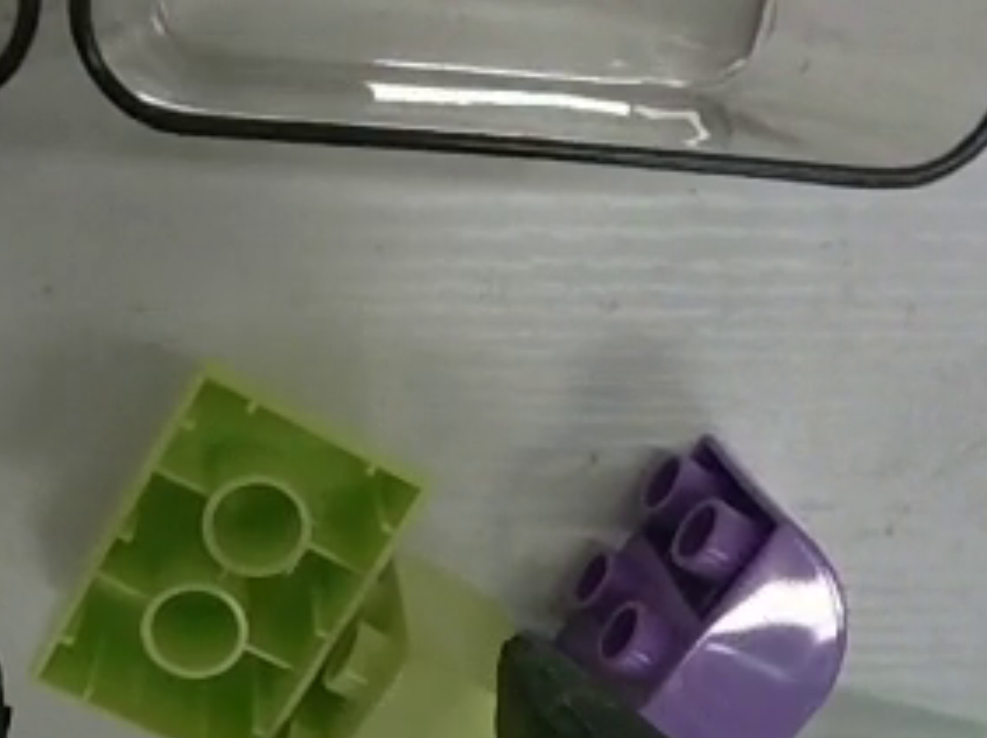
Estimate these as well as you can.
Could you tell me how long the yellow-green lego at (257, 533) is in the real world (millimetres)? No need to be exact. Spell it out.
Forty-four millimetres
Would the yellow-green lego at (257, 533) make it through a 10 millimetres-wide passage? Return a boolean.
False
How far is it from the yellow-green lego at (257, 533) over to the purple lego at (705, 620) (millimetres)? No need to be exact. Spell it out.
Fifty-four millimetres
